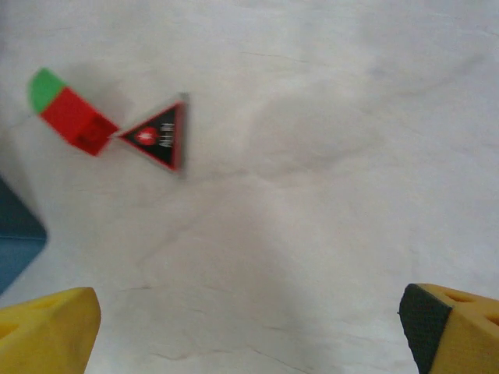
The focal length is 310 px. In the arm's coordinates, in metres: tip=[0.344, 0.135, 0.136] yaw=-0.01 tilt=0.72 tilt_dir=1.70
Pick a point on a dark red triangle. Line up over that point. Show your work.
Dark red triangle: at (157, 135)
Going straight down, the gripper lands at: (272, 283)
Gap right in the picture ≈ -0.085 m
Gap up in the picture ≈ 0.113 m
Picture right, in the arm's axes = (cos(yaw), sin(yaw)) = (cos(-0.01), sin(-0.01)) = (1.000, -0.010)
Picture up, in the arm's axes = (-sin(yaw), cos(yaw)) = (0.010, 1.000)
Move = gap right · picture right + gap up · picture up = -0.085 · (1.000, -0.010) + 0.113 · (0.010, 1.000) = (-0.084, 0.114) m
Target = tip + move = (0.344, 0.135) + (-0.084, 0.114) = (0.260, 0.249) m
Distance to move = √((-0.084)² + 0.114²) = 0.142 m
Lined up already (within 0.02 m)? 0.142 ≥ 0.02, so no
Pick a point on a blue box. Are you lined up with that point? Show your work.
Blue box: at (15, 242)
Going straight down, the gripper lands at: (272, 283)
Gap right in the picture ≈ -0.173 m
Gap up in the picture ≈ 0.030 m
Picture right, in the arm's axes = (cos(yaw), sin(yaw)) = (cos(-0.01), sin(-0.01)) = (1.000, -0.010)
Picture up, in the arm's axes = (-sin(yaw), cos(yaw)) = (0.010, 1.000)
Move = gap right · picture right + gap up · picture up = -0.173 · (1.000, -0.010) + 0.030 · (0.010, 1.000) = (-0.173, 0.032) m
Target = tip + move = (0.344, 0.135) + (-0.173, 0.032) = (0.171, 0.167) m
Distance to move = √((-0.173)² + 0.032²) = 0.176 m
Lined up (within 0.02 m)? 0.176 ≥ 0.02, so no
